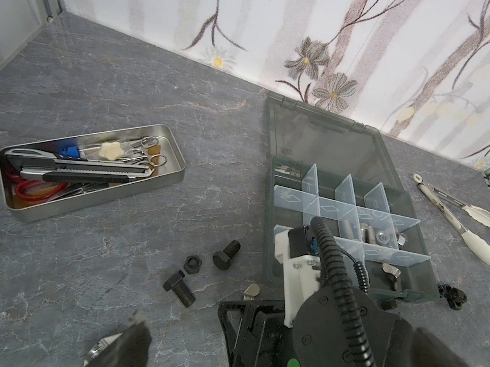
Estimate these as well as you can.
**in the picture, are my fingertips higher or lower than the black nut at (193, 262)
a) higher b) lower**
b)

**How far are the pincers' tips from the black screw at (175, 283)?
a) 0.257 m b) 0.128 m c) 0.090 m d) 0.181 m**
a)

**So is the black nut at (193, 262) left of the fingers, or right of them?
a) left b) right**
a)

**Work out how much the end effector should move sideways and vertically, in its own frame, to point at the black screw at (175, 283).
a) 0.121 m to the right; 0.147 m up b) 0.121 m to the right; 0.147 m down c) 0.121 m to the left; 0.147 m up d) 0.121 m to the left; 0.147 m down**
d)

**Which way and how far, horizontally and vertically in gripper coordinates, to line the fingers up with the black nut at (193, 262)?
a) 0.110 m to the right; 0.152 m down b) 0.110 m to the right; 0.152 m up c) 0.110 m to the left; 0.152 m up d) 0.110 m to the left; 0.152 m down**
d)

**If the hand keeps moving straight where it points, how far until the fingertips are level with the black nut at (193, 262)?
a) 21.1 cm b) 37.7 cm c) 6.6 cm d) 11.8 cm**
a)

